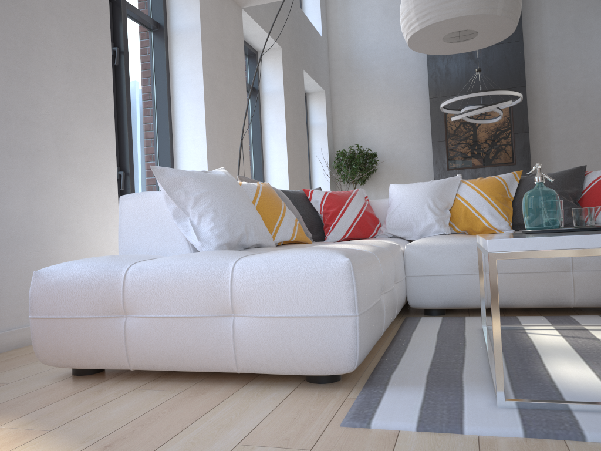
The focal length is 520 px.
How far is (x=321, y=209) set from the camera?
3.60m

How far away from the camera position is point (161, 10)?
4.77 meters

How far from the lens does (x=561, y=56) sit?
841 cm

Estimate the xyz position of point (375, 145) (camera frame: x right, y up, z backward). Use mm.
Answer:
(1337, 1431, -9296)

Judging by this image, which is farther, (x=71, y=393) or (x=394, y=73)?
(x=394, y=73)

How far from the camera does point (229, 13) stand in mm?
5351

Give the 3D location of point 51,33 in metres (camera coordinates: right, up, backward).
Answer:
(-1.41, 1.09, -2.95)

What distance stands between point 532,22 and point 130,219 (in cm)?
834

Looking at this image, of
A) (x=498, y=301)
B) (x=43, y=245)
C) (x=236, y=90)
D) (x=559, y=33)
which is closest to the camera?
(x=498, y=301)

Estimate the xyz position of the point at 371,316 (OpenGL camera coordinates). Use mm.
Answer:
(238, -303, -1738)

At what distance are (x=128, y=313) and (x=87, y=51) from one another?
210 cm

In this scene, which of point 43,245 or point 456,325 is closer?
point 456,325

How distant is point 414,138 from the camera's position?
910 cm

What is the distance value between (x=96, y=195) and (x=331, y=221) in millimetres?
1509

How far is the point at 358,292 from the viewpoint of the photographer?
1.59 m

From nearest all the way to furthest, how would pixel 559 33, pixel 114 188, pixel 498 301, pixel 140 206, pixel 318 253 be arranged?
1. pixel 498 301
2. pixel 318 253
3. pixel 140 206
4. pixel 114 188
5. pixel 559 33

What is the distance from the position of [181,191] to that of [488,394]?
4.84 ft

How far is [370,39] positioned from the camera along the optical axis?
9.34 meters

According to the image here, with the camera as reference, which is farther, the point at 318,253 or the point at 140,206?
the point at 140,206

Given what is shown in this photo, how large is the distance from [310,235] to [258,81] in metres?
4.22

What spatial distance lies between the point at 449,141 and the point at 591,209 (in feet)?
22.9

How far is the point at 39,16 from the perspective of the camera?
286cm

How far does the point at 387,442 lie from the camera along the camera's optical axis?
3.89 feet
